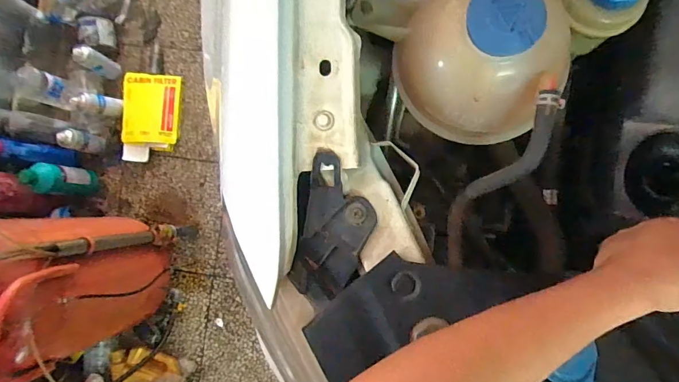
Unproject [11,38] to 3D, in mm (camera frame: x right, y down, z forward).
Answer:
(-1298, -603, 1602)

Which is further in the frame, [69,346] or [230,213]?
[69,346]

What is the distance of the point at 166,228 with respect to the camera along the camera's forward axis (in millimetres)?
1269

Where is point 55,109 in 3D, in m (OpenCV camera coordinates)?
(-1.099, -0.314, 1.564)

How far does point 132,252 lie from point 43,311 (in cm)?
30.1

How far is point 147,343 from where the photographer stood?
50.71 inches

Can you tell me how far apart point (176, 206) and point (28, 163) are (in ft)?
1.568

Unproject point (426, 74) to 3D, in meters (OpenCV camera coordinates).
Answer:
(0.082, -0.110, 0.382)

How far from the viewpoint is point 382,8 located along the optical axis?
40.6 centimetres

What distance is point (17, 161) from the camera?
1285 millimetres

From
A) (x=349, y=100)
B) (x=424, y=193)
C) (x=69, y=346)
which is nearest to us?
(x=349, y=100)

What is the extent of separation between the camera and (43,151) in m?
1.386

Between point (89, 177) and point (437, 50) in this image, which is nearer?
point (437, 50)

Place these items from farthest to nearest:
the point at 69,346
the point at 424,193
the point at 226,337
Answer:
the point at 226,337 > the point at 69,346 > the point at 424,193

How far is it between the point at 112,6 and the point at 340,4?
1.491 m

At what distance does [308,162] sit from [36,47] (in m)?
1.572

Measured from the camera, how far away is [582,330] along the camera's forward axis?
0.292 m

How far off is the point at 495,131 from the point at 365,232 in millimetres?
157

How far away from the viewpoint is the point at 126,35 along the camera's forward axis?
4.849 feet

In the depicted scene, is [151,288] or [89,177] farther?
[89,177]

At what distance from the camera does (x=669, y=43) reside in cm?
41.3

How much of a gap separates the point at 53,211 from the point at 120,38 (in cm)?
65.3

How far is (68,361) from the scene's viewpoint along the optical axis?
3.972 feet
